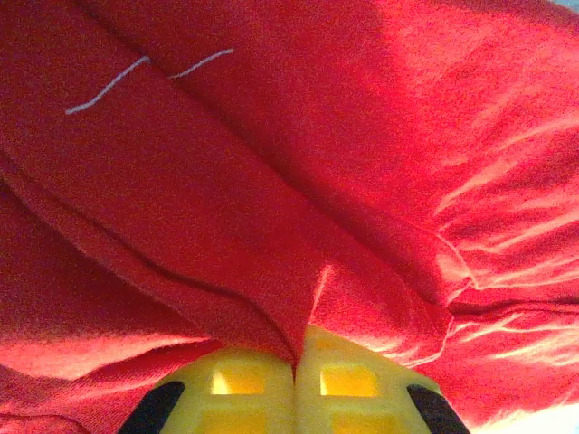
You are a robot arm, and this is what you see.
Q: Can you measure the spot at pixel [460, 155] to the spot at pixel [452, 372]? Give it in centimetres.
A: 14.3cm
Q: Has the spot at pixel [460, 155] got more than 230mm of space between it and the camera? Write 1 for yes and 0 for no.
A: 0
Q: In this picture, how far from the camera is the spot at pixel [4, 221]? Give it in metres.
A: 0.097m
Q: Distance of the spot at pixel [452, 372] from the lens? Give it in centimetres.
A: 20.8cm
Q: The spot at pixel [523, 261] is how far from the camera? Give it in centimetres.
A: 16.5cm
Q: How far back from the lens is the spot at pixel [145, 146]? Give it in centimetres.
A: 9.9cm
